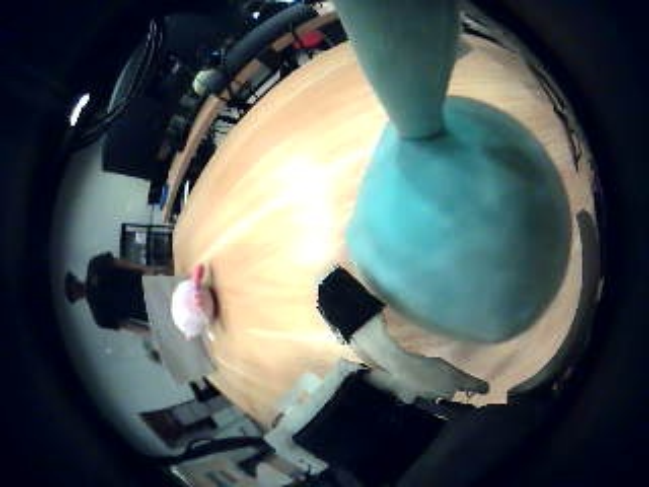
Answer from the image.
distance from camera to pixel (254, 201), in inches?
8.0 inches

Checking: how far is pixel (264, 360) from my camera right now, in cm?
19.3 centimeters

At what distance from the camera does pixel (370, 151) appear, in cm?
12.4 centimeters

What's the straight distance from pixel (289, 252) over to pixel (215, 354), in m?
0.434 meters

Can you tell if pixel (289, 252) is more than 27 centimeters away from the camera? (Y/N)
N

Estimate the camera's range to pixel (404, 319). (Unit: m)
0.106 meters

